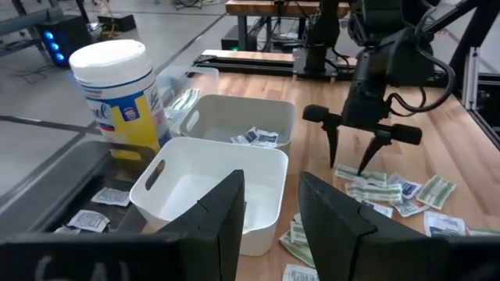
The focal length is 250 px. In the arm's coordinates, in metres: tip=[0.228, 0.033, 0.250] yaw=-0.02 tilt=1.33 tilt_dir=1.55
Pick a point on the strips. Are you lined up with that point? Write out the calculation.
Strips: pixel (383, 187)
Spot straight below the gripper: below the image
Gap right in the image ≈ 0.206 m
Gap up in the image ≈ 0.222 m
Image right, in the arm's axes = (cos(yaw), sin(yaw)) = (cos(-0.02), sin(-0.02)) = (1.000, -0.020)
Image up, in the arm's axes = (-sin(yaw), cos(yaw)) = (0.020, 1.000)
Move = gap right * image right + gap up * image up = 0.206 * (1.000, -0.020) + 0.222 * (0.020, 1.000) = (0.210, 0.218) m
New position = tip + move = (0.228, 0.033) + (0.210, 0.218) = (0.438, 0.251) m
Distance to move = sqrt(0.210^2 + 0.218^2) = 0.303 m
Lined up (within 0.02 m)? 0.303 >= 0.02, so no
